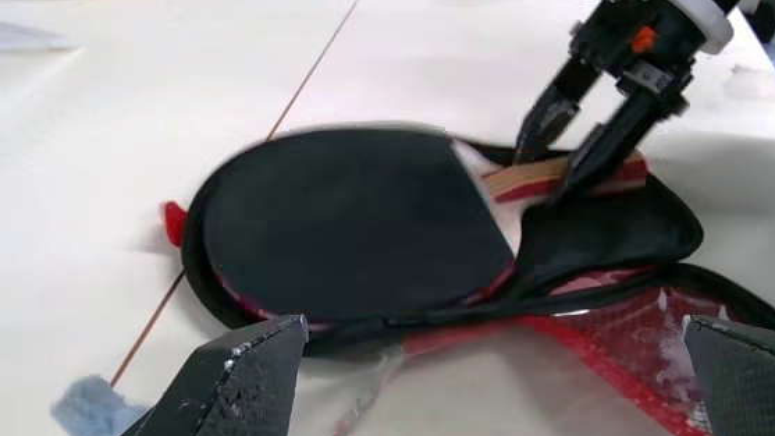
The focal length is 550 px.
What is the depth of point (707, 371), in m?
0.093
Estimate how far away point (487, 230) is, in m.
0.299
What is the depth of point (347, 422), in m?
0.226
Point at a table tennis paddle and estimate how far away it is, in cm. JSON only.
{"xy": [336, 224], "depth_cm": 29.7}
